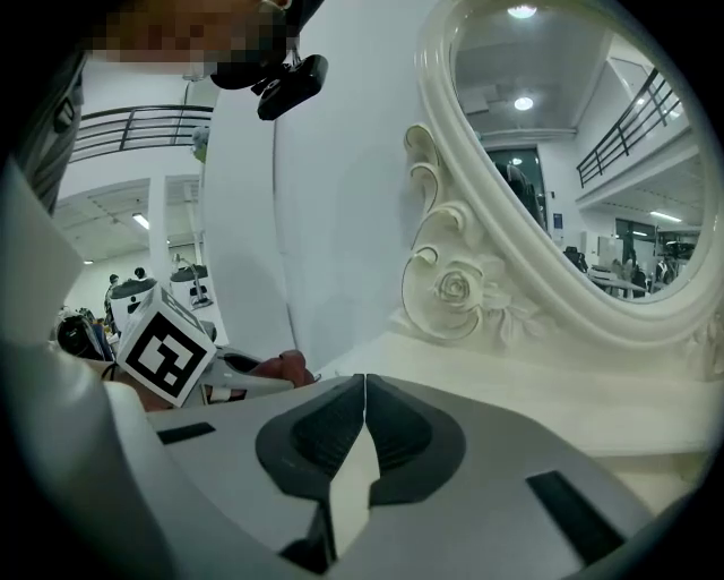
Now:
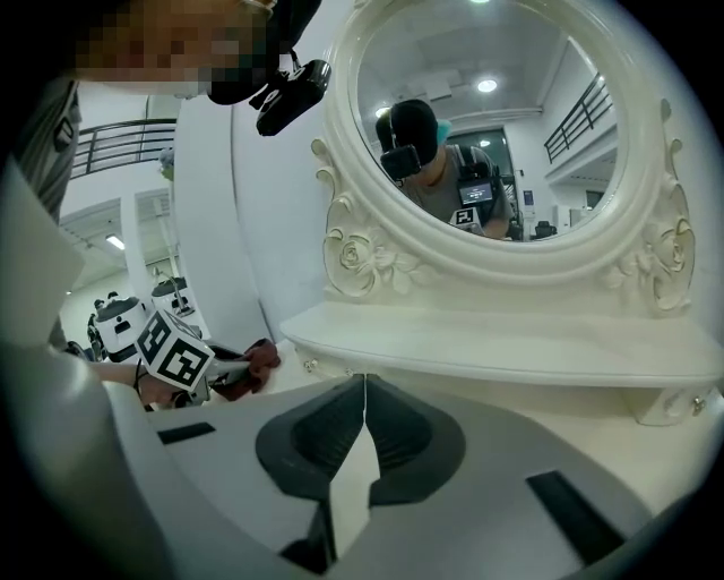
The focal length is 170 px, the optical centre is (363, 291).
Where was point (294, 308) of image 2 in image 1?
[334, 326]
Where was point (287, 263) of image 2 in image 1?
[335, 274]
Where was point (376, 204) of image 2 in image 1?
[504, 228]
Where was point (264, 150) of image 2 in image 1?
[317, 141]
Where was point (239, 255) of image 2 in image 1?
[272, 255]
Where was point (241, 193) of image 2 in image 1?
[282, 185]
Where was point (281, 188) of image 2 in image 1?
[338, 184]
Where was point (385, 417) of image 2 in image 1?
on the gripper
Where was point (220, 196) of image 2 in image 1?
[257, 186]
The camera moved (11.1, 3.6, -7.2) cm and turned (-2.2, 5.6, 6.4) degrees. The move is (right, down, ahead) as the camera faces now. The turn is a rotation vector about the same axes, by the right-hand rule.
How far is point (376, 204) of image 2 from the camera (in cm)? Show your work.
Same point in image 1: (504, 228)
Lens distortion: too large to triangulate
Depth by eye ≈ 23.1 cm
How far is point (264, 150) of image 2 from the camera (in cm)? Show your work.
Same point in image 1: (317, 141)
Lens distortion: too large to triangulate
Depth by eye ≈ 39.6 cm
